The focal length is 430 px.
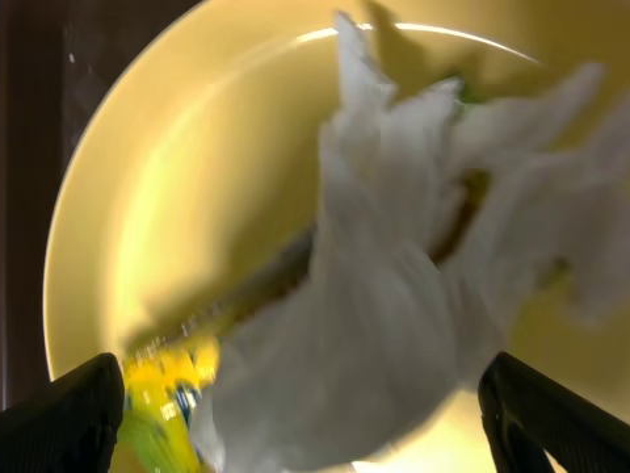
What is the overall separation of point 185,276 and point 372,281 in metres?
0.07

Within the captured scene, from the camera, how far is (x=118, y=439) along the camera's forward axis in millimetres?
124

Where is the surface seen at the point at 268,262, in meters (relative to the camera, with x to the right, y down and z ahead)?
(-0.014, 0.008, 0.126)

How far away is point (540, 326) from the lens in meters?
0.11

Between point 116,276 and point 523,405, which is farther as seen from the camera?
point 116,276

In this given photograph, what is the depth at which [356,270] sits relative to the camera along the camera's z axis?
0.09 m

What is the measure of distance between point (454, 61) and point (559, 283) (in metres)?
0.06

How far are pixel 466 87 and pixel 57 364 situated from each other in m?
0.14

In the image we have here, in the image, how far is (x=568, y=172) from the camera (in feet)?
0.31

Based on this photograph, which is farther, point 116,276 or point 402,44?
point 116,276

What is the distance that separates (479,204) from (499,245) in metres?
0.01

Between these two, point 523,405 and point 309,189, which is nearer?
point 523,405

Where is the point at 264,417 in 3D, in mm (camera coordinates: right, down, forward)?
(-11, 40, 93)

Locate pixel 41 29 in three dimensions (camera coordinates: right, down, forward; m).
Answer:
(-0.098, -0.074, 0.146)

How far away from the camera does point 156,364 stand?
118 mm

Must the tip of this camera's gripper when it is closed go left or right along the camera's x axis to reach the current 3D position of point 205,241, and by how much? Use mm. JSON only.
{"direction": "left", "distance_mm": 30}

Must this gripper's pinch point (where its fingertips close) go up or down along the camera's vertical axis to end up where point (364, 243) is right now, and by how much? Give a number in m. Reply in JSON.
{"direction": "up", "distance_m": 0.033}

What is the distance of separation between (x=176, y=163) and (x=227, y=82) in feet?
0.10

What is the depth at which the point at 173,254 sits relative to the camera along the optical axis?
5.39 inches

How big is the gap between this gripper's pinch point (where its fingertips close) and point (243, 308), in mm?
28

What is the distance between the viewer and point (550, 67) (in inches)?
3.98

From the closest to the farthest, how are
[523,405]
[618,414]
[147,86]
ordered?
[523,405]
[618,414]
[147,86]

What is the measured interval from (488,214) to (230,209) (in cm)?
7.4

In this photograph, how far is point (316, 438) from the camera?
0.09 m

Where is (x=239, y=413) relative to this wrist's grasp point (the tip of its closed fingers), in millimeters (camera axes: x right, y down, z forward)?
(-12, 6, 1)

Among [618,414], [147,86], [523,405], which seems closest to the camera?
[523,405]

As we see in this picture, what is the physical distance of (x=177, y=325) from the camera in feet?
0.45
